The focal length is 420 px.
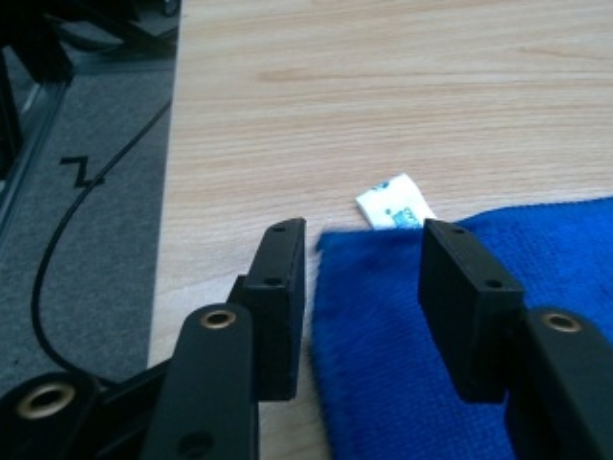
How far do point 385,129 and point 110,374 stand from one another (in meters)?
0.746

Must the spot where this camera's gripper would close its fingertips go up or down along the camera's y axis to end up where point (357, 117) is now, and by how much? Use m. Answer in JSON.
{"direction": "up", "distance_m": 0.053}

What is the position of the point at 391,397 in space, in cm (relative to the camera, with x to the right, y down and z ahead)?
(2.2, 4.3, 10.5)

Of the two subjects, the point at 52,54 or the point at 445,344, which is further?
the point at 52,54

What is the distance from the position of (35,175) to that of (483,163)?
1.098 meters

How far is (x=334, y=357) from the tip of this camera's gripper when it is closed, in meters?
0.027

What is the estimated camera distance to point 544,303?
0.377 ft

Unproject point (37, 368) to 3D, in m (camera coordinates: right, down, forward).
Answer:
(-0.477, 0.247, 0.754)

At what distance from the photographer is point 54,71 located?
1123mm

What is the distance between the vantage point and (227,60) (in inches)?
7.50

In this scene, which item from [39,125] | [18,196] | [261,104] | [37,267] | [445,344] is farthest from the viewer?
[39,125]

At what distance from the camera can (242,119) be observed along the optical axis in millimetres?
169

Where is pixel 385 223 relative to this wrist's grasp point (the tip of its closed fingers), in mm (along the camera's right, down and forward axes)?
(12, -10, 24)

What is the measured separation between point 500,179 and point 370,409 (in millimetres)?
93

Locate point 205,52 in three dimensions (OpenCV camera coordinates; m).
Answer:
(-0.046, -0.082, 0.194)

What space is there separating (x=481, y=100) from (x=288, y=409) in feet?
0.456

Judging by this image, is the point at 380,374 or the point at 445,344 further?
the point at 380,374

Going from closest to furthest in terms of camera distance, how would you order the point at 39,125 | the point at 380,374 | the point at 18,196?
the point at 380,374 → the point at 18,196 → the point at 39,125

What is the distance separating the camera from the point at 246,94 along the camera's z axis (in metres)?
0.177

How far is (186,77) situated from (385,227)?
4.52 inches

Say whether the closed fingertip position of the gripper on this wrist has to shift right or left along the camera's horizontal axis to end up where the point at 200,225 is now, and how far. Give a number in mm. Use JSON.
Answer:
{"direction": "left", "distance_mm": 50}

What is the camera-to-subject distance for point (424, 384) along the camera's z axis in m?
0.106

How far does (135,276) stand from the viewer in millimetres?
837

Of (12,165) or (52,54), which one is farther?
(52,54)

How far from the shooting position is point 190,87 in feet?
0.597

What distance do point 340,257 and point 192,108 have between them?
9.5 cm

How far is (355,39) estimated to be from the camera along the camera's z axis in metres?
0.194
